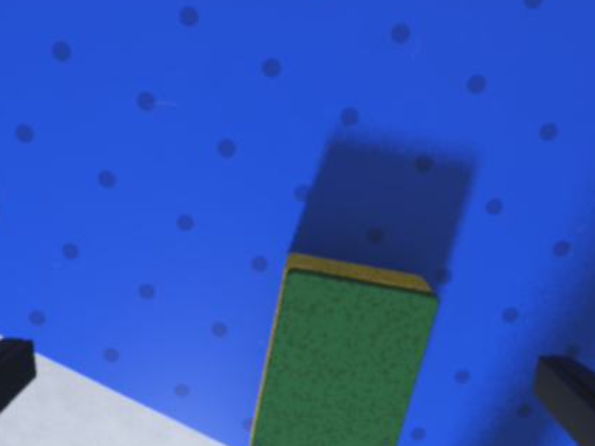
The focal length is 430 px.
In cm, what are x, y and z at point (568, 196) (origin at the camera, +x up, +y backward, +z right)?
(1.3, -22.0, 13.7)

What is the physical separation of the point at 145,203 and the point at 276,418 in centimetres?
12.5

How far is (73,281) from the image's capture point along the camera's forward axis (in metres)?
0.23

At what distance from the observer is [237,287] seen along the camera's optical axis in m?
0.23

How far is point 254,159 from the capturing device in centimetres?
21.1

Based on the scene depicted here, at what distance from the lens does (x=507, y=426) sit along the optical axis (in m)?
0.25

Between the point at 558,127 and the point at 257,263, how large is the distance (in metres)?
0.16

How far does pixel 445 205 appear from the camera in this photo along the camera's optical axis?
220 mm

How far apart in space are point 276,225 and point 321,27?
0.10 meters

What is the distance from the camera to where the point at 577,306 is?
236 mm

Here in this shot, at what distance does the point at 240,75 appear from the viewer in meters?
0.20

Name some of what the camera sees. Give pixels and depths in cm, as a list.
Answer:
- sponge (340, 371): 21.1 cm

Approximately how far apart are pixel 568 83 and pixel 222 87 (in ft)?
0.54

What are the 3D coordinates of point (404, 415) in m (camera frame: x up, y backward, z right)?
(-0.095, -0.218, 0.053)

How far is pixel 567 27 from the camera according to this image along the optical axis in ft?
0.66
